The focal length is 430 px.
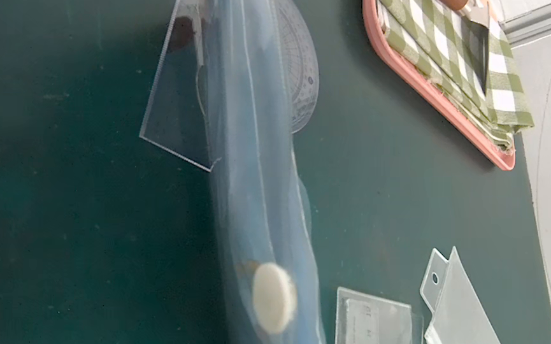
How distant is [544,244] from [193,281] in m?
0.600

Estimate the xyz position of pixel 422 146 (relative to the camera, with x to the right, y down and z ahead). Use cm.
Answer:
(12.1, -2.0, 35.0)

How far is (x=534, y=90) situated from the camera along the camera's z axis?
2.123 feet

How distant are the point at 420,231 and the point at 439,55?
16.4 centimetres

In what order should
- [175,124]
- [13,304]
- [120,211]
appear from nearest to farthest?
[13,304]
[120,211]
[175,124]

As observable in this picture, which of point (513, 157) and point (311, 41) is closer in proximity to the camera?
point (311, 41)

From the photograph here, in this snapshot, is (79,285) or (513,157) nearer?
(79,285)

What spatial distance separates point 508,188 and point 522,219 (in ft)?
0.161

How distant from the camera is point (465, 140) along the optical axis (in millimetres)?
428

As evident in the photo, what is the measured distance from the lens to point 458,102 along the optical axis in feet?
1.346

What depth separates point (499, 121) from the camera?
471 mm

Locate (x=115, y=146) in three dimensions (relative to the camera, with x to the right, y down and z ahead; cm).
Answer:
(-5.8, -0.9, 15.8)

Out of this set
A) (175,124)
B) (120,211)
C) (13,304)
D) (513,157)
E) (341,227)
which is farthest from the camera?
(513,157)

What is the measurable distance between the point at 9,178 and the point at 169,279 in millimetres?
63

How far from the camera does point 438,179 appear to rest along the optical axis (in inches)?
14.25

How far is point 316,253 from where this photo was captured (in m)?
0.229

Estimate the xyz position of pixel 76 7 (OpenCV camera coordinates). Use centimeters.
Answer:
(-7.3, -5.7, 15.6)

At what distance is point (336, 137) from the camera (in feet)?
0.860

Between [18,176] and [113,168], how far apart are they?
31 mm

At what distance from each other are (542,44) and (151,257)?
706 mm

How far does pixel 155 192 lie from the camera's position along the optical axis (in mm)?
166

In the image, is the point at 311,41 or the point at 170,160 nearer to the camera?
the point at 170,160

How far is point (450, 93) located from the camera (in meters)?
0.394
